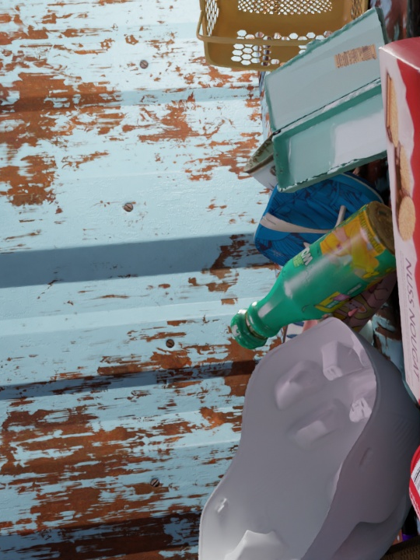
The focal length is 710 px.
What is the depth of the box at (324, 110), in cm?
72.2
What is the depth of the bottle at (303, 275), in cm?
71.5
